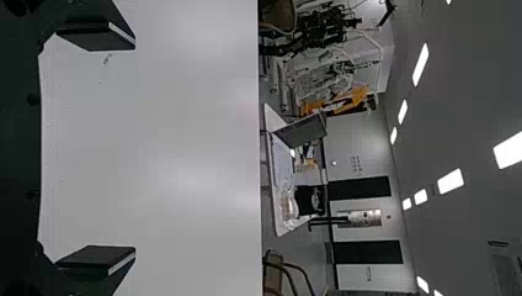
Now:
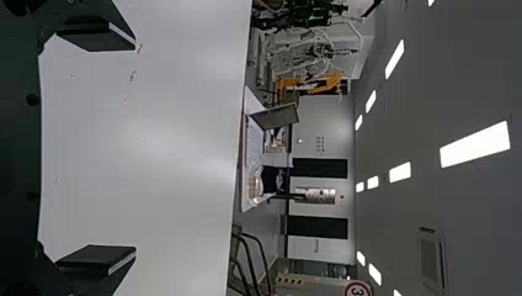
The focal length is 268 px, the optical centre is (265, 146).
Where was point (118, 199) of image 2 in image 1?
[95, 197]
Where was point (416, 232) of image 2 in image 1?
[486, 247]
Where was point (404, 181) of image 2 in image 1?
[457, 191]
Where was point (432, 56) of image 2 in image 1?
[462, 52]
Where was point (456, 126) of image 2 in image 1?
[507, 120]
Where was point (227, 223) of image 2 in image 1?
[255, 242]
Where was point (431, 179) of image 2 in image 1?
[489, 183]
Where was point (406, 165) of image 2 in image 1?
[457, 173]
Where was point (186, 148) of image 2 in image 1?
[191, 149]
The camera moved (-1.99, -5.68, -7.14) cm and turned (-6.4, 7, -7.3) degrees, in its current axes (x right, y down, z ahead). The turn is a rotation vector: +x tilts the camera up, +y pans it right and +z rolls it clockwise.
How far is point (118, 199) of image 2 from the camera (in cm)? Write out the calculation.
Same point in image 1: (95, 197)
Lens distortion: small
With the camera's turn undone = (95, 197) rotated by (6.4, -7, 7.3) degrees = (44, 144)
Parallax in x = 44 - 118 = -74 px
Pixels from centre = 44 - 265 = -221 px
Depth = (focal length * move right - pixels from centre * move ahead) / parallax = (268 * (-1.99) - (-221) * (-7.14)) / (-74) = (-533.32 - 1577.94) / (-74) = -2111.26 / (-74) = 28.5 cm
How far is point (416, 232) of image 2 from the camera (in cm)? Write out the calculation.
Same point in image 1: (486, 247)
Lens distortion: small
With the camera's turn undone = (486, 247) rotated by (6.4, -7, 7.3) degrees = (418, 229)
Parallax in y = 229 - 232 = -3 px, too small to triangulate
Depth ~ 422.1 cm
